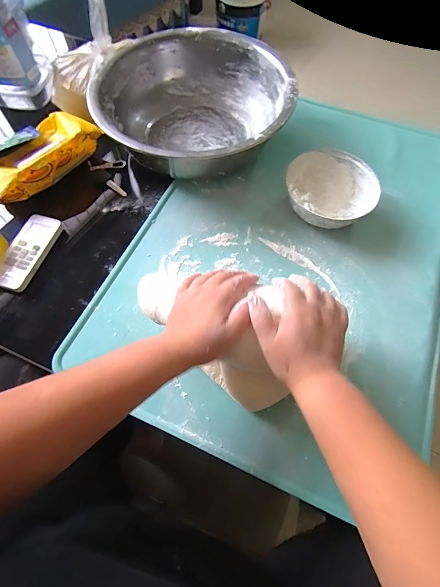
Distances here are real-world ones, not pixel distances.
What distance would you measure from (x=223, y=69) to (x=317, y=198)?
0.34 meters

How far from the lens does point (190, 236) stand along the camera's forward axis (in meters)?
0.54

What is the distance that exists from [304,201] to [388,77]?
1.59 meters

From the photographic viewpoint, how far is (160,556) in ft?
0.97

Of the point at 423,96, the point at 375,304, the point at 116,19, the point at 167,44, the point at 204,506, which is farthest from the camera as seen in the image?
the point at 423,96

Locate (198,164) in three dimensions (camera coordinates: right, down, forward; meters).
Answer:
(-0.034, -0.202, 0.507)

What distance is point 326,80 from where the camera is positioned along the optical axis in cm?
157.8

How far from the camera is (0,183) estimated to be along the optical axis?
0.52 m

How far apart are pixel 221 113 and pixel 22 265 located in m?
0.48

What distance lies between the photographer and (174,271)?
510mm

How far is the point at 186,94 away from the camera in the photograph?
679mm

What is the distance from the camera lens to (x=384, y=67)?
156.2 cm

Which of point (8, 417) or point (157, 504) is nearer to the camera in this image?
point (8, 417)

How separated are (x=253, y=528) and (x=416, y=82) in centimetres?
200.4

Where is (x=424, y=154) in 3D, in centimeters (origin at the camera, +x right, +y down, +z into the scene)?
(39.3, -26.6, 62.2)

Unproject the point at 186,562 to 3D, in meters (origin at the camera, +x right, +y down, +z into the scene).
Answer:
(-0.031, 0.250, 0.303)

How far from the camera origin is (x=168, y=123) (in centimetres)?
65.2

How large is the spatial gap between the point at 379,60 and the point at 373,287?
63.70 inches

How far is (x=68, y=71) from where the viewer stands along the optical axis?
61.9 centimetres

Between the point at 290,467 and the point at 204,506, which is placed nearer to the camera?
the point at 290,467

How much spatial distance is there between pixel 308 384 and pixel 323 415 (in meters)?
0.03

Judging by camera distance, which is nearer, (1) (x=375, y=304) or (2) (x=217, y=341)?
(2) (x=217, y=341)

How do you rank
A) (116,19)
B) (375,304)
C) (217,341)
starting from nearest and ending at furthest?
(217,341) < (375,304) < (116,19)
